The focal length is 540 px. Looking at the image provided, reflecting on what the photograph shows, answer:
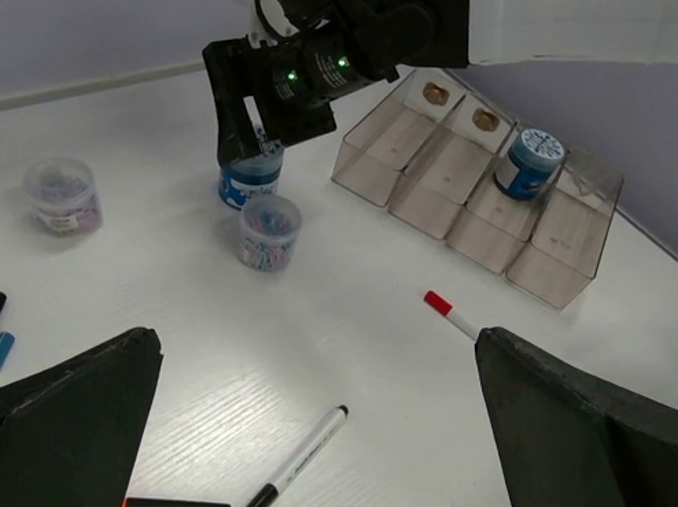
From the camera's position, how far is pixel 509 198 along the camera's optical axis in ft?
2.34

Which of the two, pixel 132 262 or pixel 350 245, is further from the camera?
pixel 350 245

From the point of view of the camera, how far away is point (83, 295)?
467mm

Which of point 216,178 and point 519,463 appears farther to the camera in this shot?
point 216,178

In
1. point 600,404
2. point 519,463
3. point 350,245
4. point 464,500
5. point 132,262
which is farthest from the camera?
point 350,245

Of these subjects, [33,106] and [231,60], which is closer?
[231,60]

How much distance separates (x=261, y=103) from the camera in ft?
1.54

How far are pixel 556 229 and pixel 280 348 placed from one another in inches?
16.30

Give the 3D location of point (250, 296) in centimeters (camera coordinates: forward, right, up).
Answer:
(51.1, -8.4, -4.1)

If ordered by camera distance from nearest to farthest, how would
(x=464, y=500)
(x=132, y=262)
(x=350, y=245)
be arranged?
(x=464, y=500) < (x=132, y=262) < (x=350, y=245)

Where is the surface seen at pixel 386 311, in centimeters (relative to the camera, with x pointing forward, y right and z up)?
(53.9, 4.7, -5.9)

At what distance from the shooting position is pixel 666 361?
58.9cm

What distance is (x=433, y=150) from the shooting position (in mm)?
714

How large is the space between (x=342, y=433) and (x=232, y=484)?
0.10m

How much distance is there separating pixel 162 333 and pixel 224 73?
0.755 ft

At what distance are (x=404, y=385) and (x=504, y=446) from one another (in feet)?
1.21

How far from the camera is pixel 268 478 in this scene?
404mm

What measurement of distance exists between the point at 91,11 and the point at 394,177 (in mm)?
397

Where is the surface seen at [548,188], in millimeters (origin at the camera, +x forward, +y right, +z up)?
(703, 272, 84)

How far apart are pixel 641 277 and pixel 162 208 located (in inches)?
22.92

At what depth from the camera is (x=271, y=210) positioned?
0.52 metres

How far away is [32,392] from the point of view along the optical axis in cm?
9.4

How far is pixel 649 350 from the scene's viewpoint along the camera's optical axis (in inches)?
23.41
